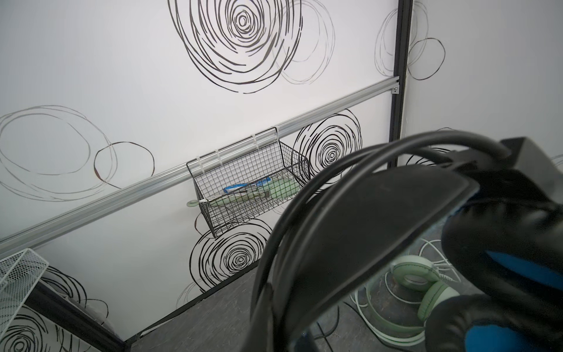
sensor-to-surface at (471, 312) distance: 13.4 cm.
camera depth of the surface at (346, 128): 73.6 cm.
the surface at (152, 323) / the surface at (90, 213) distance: 44.4 cm.
